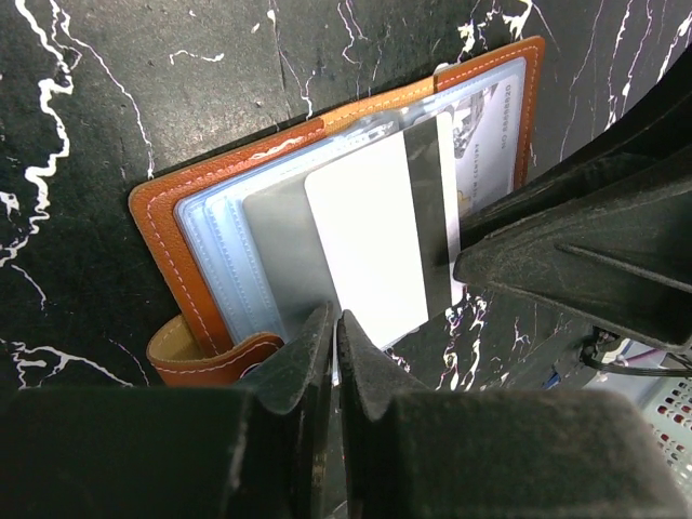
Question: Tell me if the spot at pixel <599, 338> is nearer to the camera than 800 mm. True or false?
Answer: true

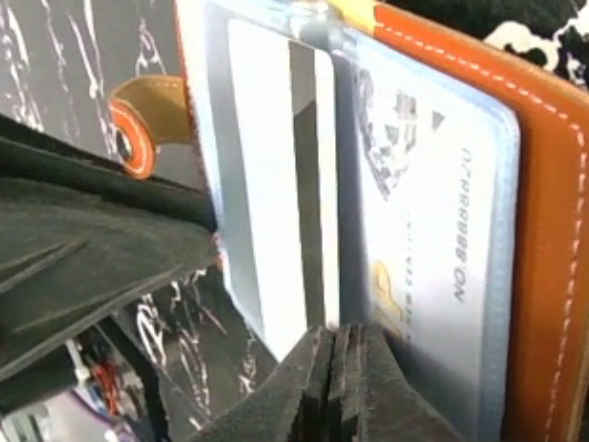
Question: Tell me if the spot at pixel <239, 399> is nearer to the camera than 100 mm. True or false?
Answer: false

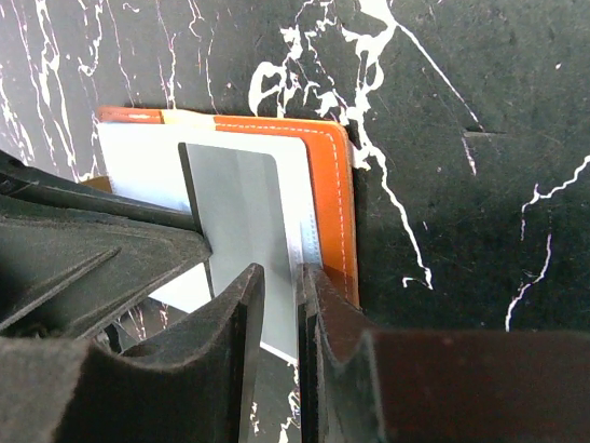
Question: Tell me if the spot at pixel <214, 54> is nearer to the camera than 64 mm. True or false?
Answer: false

